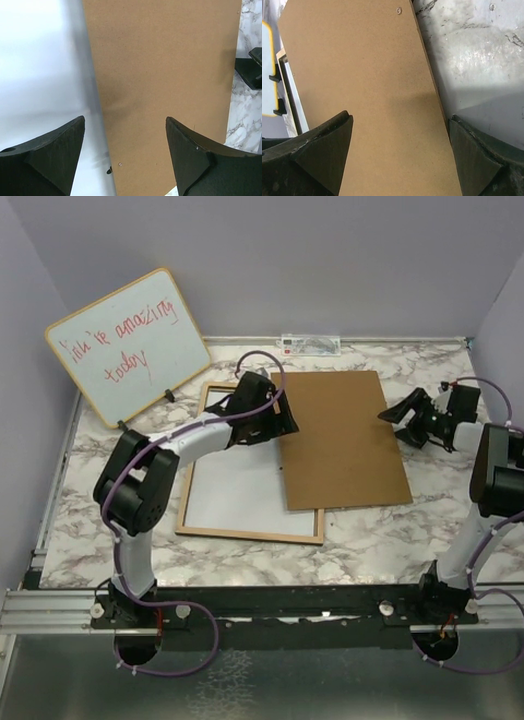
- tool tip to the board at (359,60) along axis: 7.7 cm
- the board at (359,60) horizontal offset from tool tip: Left by 4.2 cm
